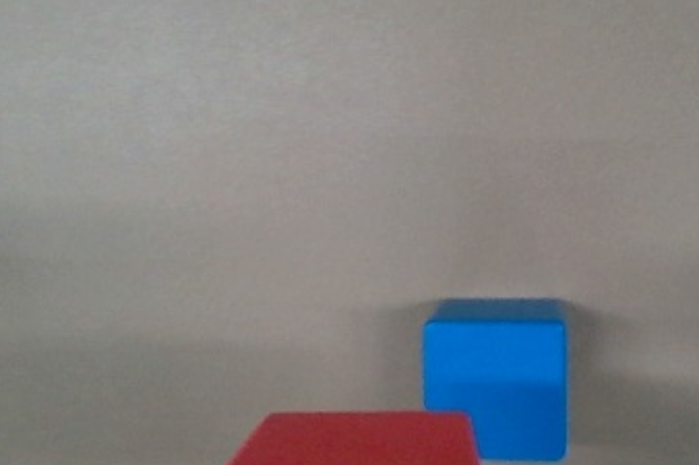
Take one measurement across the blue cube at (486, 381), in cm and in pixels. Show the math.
True size ≈ 4.9 cm
Edges: (422, 381), (567, 381)
Size in pixels = 567 - 422 = 145 px
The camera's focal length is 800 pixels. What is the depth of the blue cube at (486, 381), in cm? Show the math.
Distance = focal length × true size / size in pixels = 800 × 4.9 / 145 = 27.0 cm
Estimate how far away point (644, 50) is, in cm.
30.1
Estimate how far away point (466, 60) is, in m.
0.313
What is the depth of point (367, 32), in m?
0.318
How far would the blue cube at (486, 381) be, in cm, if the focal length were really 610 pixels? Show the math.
Distance = focal length × true size / size in pixels = 610 × 4.9 / 145 = 20.6 cm
